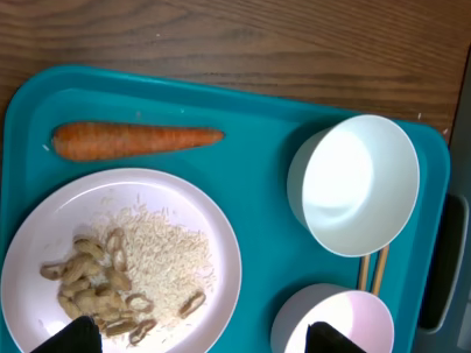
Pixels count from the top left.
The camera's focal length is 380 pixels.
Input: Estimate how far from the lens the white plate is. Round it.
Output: 11 inches
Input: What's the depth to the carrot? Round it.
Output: 10 inches
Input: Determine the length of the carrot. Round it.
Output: 5 inches
